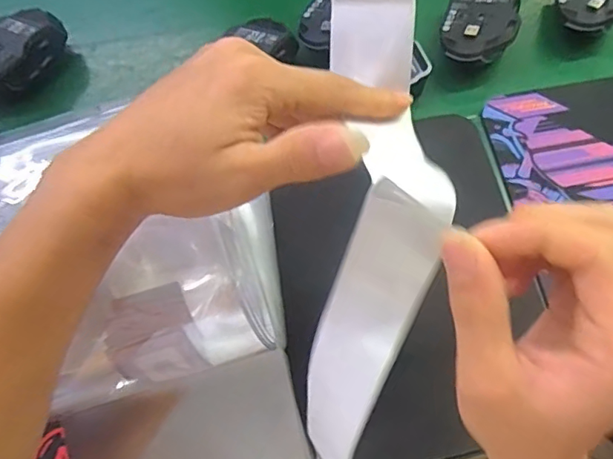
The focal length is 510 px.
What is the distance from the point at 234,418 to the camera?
415 millimetres

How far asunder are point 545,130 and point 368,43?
11.81 inches

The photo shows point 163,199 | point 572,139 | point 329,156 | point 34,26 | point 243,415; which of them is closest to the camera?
point 329,156

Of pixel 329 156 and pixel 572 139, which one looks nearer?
pixel 329 156

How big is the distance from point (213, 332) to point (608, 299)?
0.682 feet

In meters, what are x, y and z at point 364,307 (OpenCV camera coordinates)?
(0.031, 0.042, 0.264)

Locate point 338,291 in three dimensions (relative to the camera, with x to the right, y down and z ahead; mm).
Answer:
(18, 34, 265)

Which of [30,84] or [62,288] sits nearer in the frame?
[62,288]

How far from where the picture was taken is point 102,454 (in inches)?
15.42

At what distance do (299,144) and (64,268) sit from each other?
12.2 cm

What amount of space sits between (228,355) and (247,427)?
0.473ft

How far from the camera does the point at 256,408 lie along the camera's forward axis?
41.7 centimetres

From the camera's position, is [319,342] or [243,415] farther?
[243,415]

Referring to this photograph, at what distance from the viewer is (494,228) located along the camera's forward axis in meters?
0.179

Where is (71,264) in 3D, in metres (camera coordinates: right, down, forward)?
(-0.104, 0.017, 0.236)

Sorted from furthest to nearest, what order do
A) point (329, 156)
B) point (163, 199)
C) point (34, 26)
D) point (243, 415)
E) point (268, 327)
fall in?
point (34, 26)
point (243, 415)
point (268, 327)
point (163, 199)
point (329, 156)

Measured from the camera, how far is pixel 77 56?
0.567 m

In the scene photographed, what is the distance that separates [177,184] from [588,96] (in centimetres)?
46.3

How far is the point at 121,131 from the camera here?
221 millimetres

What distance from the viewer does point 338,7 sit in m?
0.259

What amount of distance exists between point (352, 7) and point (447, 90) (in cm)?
30.0

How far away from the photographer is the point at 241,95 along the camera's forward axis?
0.212m

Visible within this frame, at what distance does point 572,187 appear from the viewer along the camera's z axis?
1.502 ft
